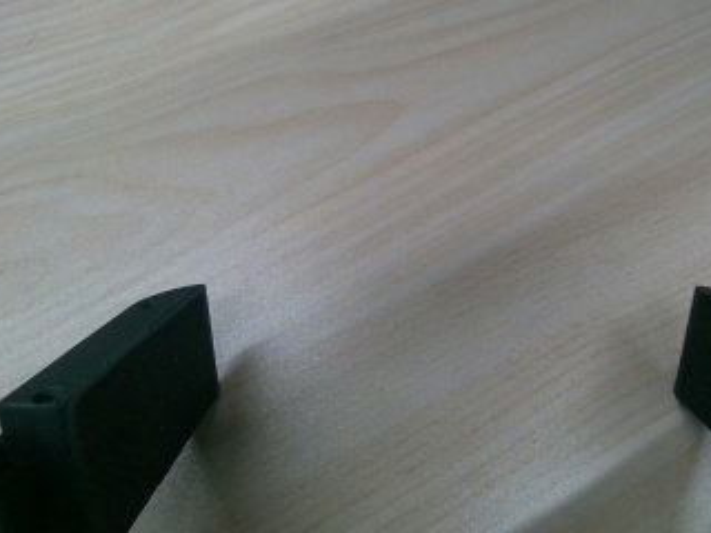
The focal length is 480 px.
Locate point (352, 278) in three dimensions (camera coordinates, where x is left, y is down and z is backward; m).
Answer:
(0.001, 0.003, -0.120)

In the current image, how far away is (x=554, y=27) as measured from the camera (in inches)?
6.37

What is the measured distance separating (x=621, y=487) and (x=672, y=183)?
0.084m

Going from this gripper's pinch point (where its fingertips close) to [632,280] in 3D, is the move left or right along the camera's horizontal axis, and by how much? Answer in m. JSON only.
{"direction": "right", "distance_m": 0.048}

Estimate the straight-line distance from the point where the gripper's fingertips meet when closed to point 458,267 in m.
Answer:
0.012

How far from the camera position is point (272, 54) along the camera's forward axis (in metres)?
0.165

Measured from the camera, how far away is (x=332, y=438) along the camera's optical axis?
0.102 metres

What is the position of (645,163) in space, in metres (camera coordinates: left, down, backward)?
(-0.083, -0.030, -0.130)

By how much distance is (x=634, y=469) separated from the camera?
9.3 centimetres

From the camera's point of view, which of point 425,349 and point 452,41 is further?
point 452,41

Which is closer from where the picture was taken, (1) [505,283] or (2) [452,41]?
(1) [505,283]

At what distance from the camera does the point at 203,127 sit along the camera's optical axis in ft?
0.494

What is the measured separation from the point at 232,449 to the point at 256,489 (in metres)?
0.010

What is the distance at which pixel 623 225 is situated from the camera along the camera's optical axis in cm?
12.1

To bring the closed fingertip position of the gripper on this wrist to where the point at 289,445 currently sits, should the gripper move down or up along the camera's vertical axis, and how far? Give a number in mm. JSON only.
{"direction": "down", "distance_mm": 30}

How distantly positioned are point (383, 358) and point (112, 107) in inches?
4.76

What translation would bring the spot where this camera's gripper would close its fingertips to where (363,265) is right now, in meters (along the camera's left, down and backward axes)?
(0.018, -0.008, -0.010)

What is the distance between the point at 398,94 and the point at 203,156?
0.062 meters

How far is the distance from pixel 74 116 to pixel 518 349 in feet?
0.495

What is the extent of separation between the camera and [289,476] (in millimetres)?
99

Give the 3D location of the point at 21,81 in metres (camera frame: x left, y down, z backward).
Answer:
(0.111, -0.062, -0.171)

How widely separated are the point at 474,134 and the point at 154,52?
11.4 centimetres

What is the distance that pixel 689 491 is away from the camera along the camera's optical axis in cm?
9.0

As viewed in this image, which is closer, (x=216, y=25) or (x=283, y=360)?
(x=283, y=360)

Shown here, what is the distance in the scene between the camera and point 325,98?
152mm
